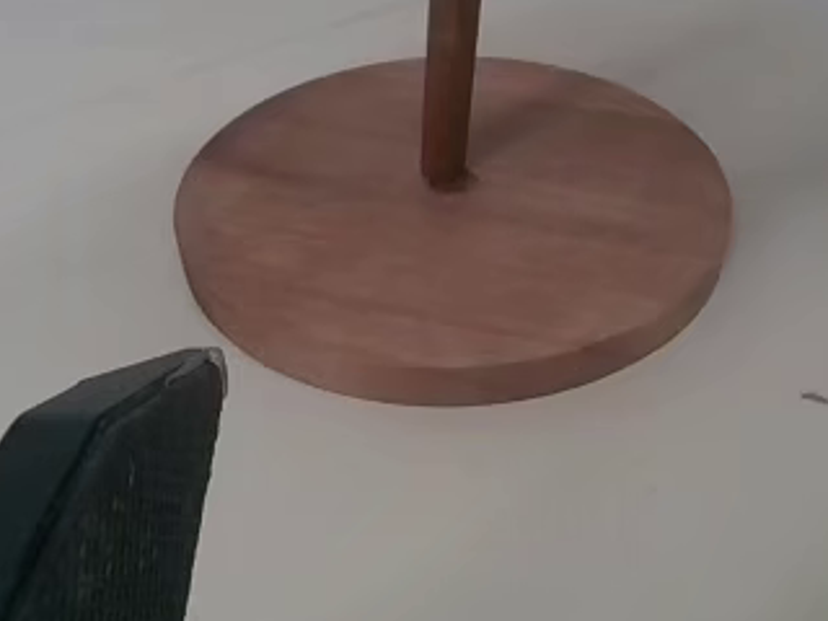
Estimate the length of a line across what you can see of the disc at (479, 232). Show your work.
Physical size ~ 12.8 cm
Edges: (177, 232), (730, 232)
Apparent size = 730 - 177 = 553 px
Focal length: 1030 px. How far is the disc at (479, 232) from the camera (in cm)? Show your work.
Depth = focal length * physical size / apparent size = 1030 * 12.8 / 553 = 23.8 cm
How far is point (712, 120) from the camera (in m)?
0.298
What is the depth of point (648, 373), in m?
0.214
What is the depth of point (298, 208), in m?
0.243
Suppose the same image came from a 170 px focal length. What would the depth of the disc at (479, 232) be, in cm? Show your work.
Depth = focal length * physical size / apparent size = 170 * 12.8 / 553 = 3.9 cm
